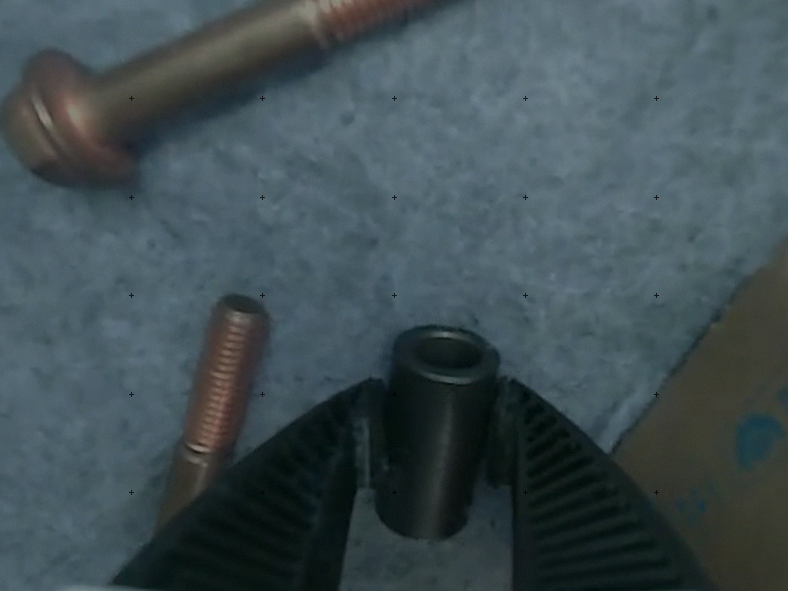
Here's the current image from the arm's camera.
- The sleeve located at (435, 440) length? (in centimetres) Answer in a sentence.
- Physically, the sleeve located at (435, 440) is about 3.7 cm in length.
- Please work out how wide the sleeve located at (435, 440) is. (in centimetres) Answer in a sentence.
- To grasp the sleeve located at (435, 440), the gripper must open about 1.8 cm.
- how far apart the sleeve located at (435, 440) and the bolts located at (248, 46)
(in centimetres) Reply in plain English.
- Straight-line distance, the sleeve located at (435, 440) to the bolts located at (248, 46): 6.6 cm.
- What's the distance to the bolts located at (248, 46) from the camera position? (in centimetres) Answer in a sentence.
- Looking through the camera, the bolts located at (248, 46) are about 9.3 cm away.
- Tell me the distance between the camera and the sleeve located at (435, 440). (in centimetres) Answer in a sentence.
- The depth at the sleeve located at (435, 440) is 11.0 cm.
